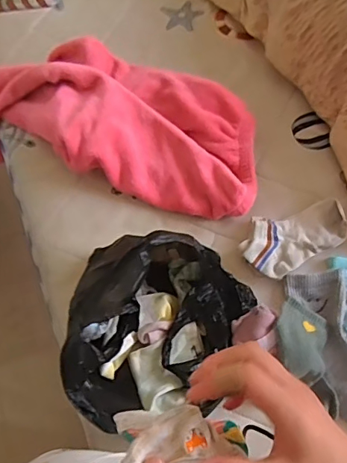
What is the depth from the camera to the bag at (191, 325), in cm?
52.3
